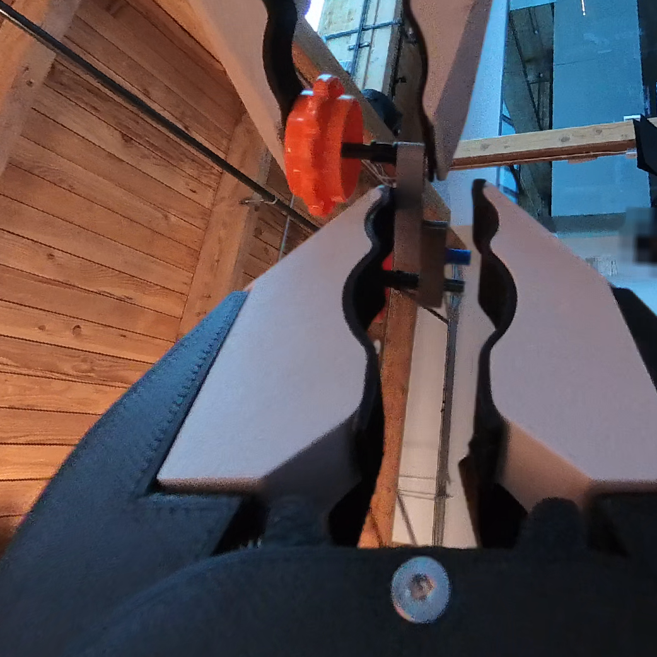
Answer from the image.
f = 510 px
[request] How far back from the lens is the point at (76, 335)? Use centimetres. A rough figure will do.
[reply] 257 centimetres
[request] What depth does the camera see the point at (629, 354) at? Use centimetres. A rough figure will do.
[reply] 7 centimetres
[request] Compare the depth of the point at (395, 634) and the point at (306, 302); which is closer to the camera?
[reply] The point at (395, 634)
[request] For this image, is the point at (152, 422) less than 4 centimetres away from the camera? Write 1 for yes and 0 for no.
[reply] 0
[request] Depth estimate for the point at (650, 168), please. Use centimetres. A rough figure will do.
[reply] 192 centimetres
